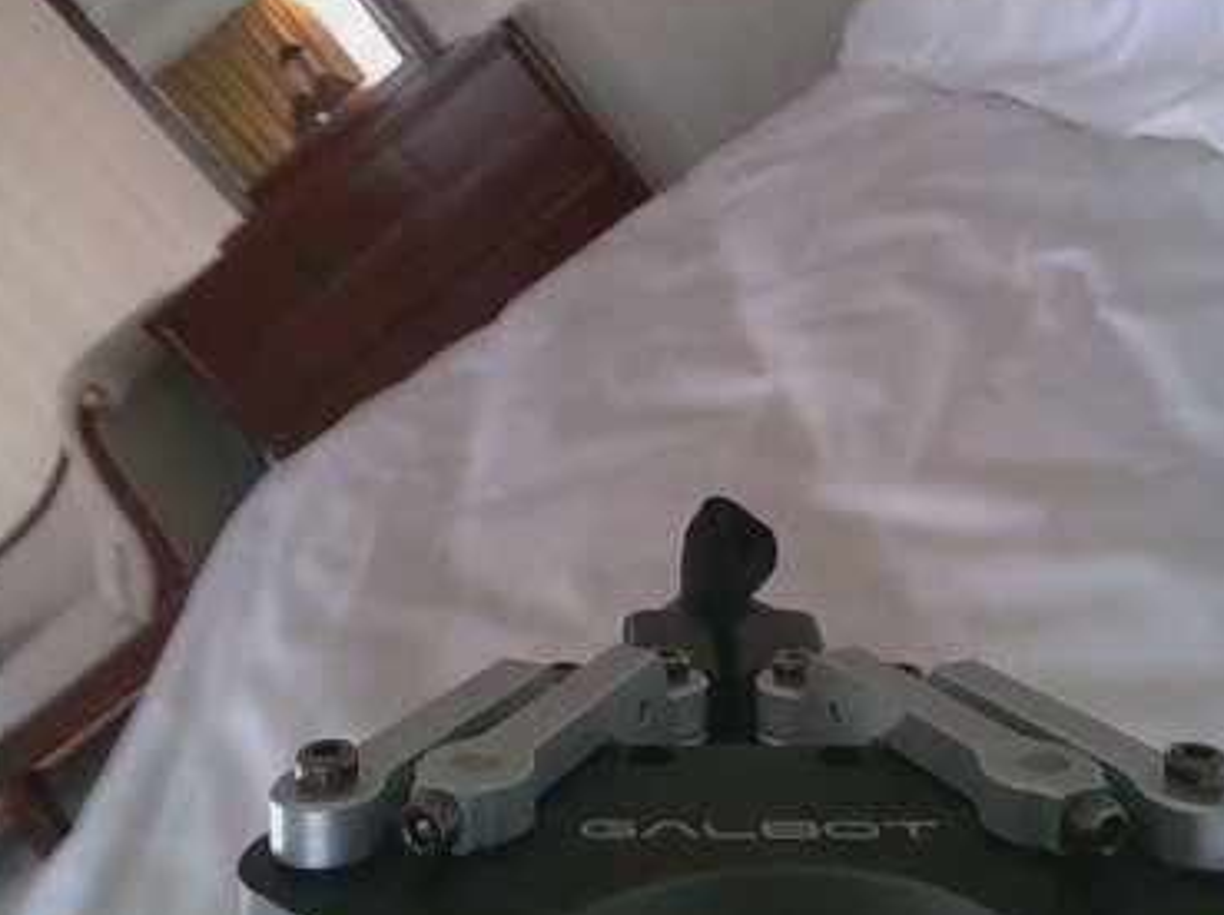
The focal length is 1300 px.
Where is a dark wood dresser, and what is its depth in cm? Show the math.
Pixel: (383, 243)
Opposite edges: (210, 376), (573, 97)
Size in the image = sqrt((573 - 210)**2 + (376 - 97)**2) = 458 px
True size ~ 112.5 cm
Distance from the camera = focal length * true size / size in the image = 1300 * 112.5 / 458 = 319.3 cm
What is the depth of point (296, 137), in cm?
345.0
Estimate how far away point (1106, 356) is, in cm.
60.8
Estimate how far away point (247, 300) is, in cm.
314.2
